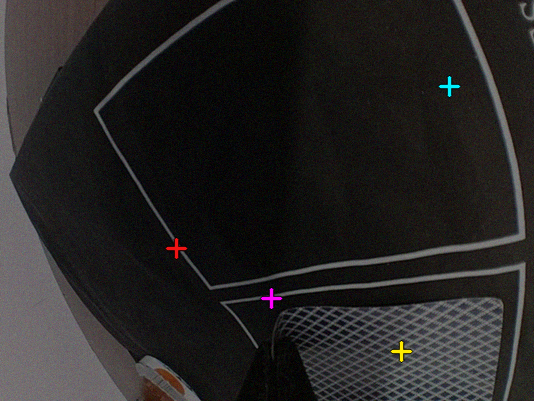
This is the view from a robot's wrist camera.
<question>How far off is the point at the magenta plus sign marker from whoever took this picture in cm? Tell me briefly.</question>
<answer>Somewhere near 8.6 cm.</answer>
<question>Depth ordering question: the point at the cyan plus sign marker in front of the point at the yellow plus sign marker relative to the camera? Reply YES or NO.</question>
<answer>YES</answer>
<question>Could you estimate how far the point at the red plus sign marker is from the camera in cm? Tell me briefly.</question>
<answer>Its depth is about 8.9 cm.</answer>
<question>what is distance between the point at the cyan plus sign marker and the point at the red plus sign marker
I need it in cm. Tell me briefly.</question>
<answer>Around 8.9 cm, point to point.</answer>
